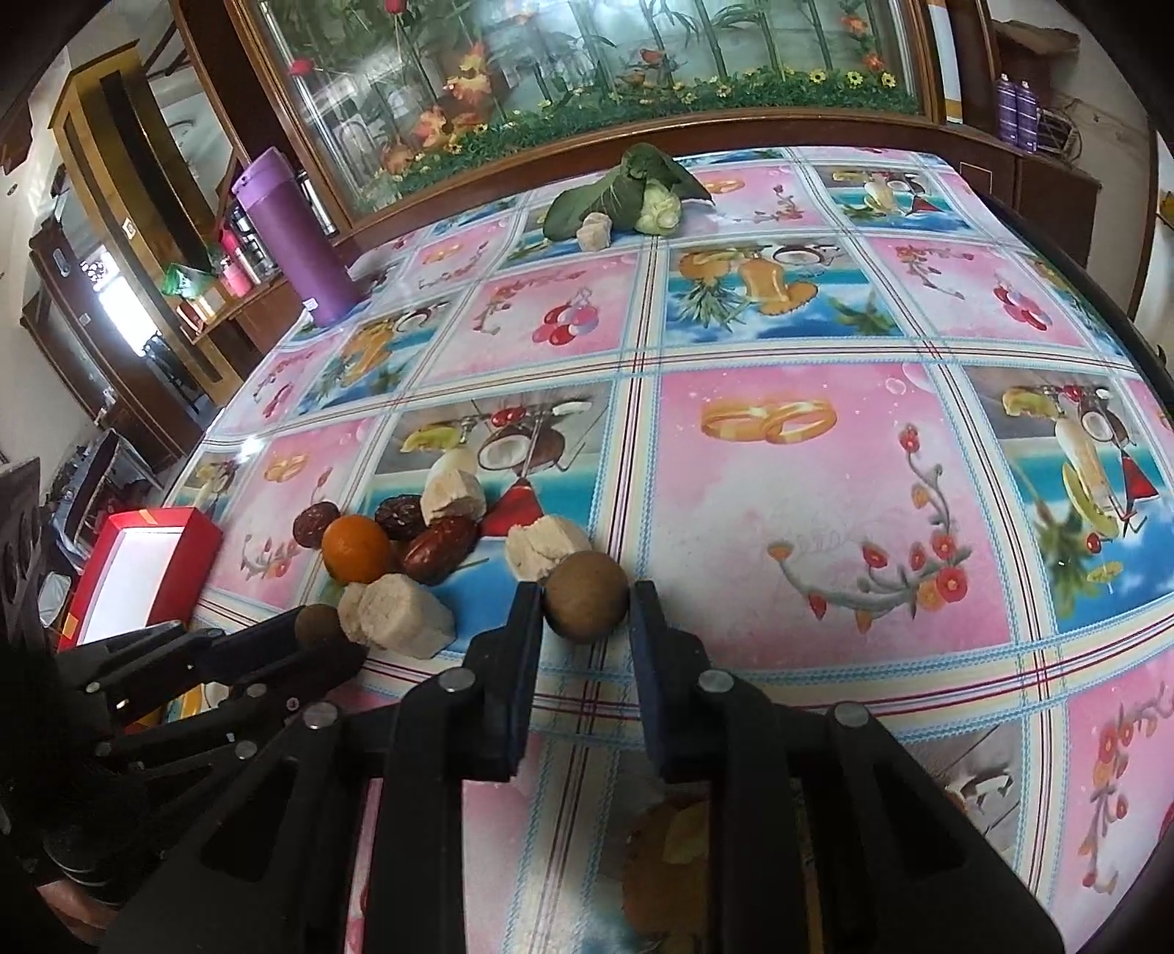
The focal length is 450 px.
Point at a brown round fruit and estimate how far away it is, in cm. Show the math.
Position in the image: (585, 594)
Endpoints: (586, 551), (586, 643)
Size in the image = 643 − 551 = 92 px
Physical size ≈ 2.5 cm
Depth = focal length × physical size ÷ size in the image = 450 × 2.5 ÷ 92 = 12.2 cm
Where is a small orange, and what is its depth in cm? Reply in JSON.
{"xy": [356, 548], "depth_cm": 15.5}
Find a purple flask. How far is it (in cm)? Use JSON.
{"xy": [266, 190], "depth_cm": 29.9}
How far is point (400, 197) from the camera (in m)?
1.105
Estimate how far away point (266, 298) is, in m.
1.191
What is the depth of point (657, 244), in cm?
29.2
